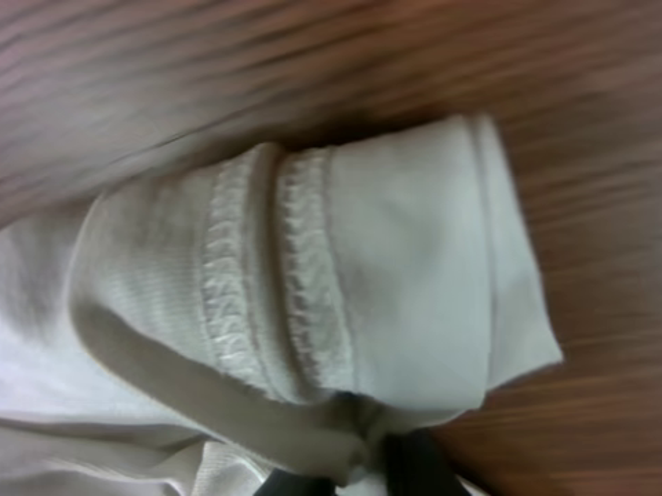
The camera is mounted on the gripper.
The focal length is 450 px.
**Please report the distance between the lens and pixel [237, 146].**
Maybe 7.9 centimeters.

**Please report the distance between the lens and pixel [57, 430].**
Maybe 12.9 centimeters.

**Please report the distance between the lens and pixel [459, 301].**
Maybe 7.6 centimeters.

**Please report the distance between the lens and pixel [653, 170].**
Maybe 6.4 centimeters.

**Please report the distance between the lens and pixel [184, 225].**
Maybe 8.4 centimeters.

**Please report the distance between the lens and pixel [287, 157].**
Maybe 7.7 centimeters.

